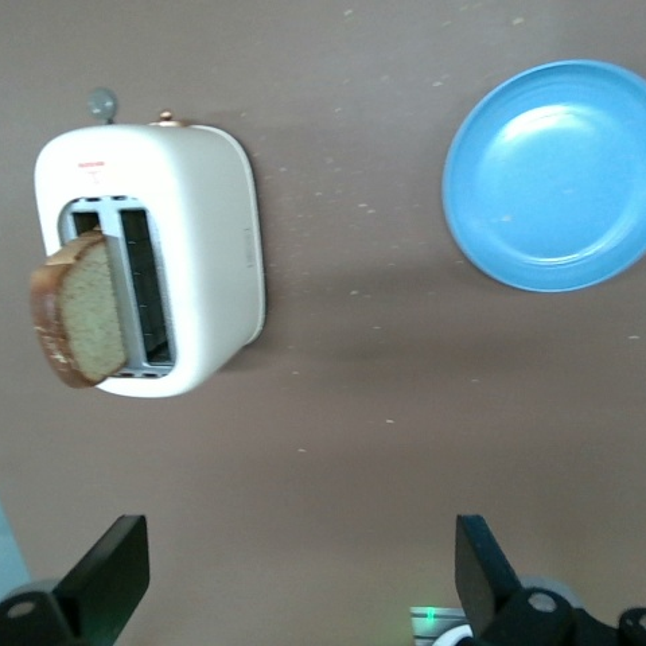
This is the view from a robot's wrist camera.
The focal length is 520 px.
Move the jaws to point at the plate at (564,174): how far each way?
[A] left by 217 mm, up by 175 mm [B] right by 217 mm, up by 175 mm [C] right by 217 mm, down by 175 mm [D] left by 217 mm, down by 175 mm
[B] right by 217 mm, up by 175 mm
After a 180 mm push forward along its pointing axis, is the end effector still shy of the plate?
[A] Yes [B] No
[A] Yes
